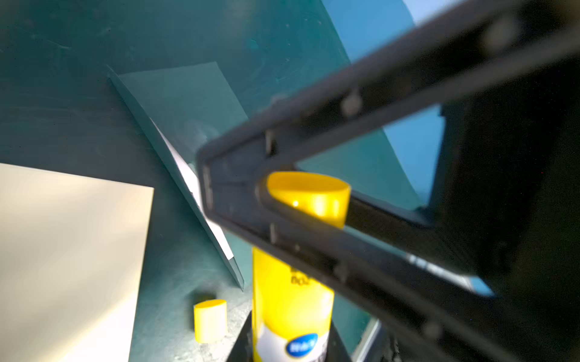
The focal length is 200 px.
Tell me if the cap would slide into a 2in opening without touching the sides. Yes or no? Yes
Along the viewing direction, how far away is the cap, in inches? 6.5in
